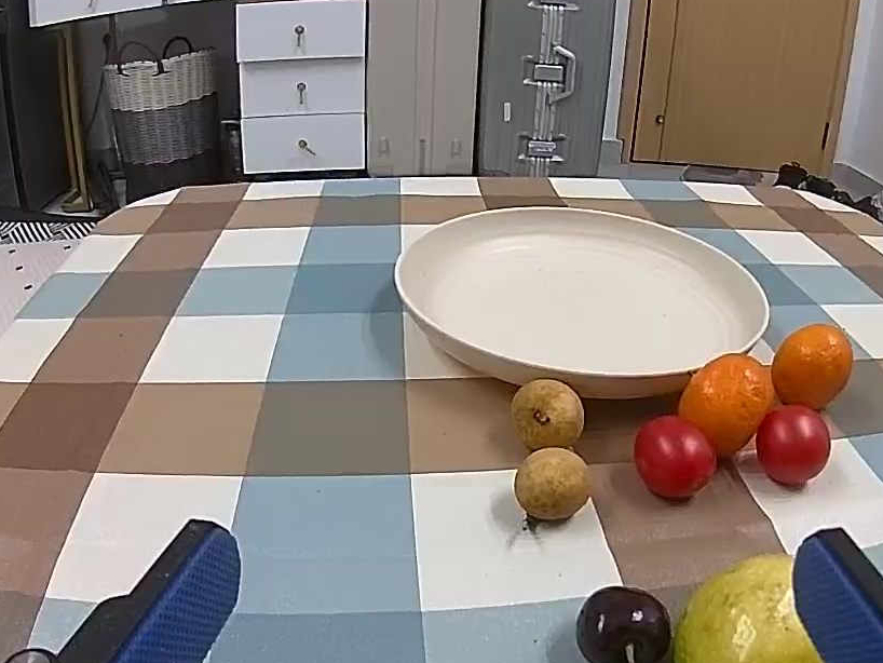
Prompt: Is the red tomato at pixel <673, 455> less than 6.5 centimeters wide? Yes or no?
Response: Yes.

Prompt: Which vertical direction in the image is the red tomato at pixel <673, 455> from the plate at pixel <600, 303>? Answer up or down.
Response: Down.

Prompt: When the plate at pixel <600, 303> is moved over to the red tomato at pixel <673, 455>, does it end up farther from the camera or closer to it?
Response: Closer.

